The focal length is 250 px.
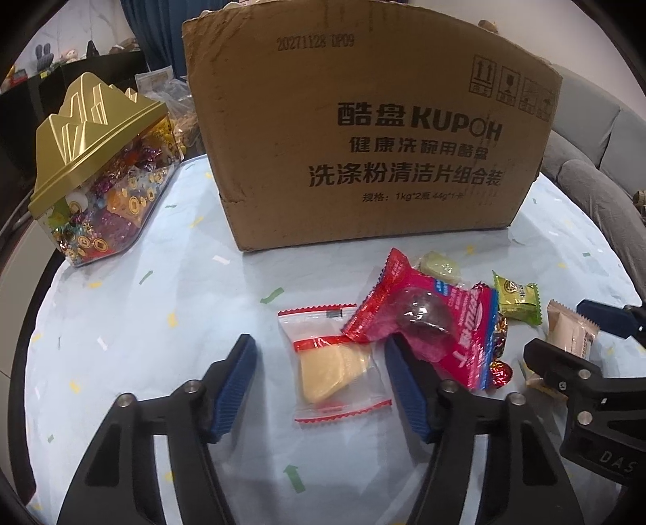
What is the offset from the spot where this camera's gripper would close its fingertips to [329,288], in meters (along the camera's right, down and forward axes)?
(0.006, -0.027, 0.016)

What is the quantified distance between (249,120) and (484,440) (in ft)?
0.630

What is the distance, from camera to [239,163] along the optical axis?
0.113 m

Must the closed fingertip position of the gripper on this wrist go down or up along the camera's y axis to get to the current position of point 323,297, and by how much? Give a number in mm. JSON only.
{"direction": "up", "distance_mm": 22}

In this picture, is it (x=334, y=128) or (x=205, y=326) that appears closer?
(x=334, y=128)

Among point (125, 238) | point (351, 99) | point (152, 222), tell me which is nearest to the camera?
point (351, 99)

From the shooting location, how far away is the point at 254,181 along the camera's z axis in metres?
0.123

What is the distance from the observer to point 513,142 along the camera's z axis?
0.352 ft

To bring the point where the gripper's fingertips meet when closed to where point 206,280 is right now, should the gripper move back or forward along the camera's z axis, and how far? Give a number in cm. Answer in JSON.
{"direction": "forward", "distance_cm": 2.4}

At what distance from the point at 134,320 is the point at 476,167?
250 mm

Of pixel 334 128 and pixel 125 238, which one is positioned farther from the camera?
pixel 125 238

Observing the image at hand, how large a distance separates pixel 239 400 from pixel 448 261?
0.141 metres

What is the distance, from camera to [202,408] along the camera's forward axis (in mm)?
66

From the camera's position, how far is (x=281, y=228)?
0.497ft

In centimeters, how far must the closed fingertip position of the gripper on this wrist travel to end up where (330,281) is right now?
3.6

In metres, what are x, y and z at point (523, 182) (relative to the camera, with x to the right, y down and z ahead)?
(0.157, -0.071, 0.133)

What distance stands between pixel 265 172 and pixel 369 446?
142mm

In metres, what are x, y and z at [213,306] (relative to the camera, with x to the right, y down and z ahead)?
(-0.065, 0.019, 0.141)

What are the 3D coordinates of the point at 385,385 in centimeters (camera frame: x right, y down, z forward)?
(3.1, 5.3, 10.9)

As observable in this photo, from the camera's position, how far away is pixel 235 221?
14.2cm

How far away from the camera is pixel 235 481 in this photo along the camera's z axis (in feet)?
0.261

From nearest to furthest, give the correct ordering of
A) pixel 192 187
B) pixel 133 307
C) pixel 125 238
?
pixel 133 307
pixel 125 238
pixel 192 187

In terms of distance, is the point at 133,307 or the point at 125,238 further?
the point at 125,238

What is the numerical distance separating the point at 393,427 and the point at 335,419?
0.027 m

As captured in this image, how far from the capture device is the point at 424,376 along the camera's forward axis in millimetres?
80

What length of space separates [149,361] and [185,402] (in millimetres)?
80

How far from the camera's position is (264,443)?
93 mm
